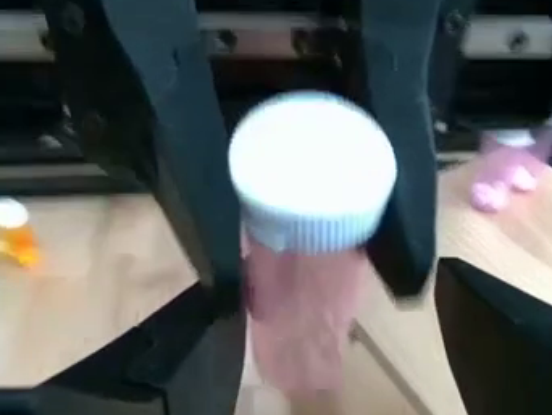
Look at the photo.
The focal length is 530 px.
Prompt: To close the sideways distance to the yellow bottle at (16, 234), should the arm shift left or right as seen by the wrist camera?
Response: Left

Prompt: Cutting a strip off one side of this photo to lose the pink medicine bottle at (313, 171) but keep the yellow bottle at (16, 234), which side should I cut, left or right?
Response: Right

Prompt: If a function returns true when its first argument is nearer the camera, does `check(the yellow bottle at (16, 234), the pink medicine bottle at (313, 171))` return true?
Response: No

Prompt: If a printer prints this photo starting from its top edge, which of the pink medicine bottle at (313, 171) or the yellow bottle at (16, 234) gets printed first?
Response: The pink medicine bottle

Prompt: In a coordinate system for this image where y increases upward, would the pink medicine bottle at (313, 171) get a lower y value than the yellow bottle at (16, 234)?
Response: No

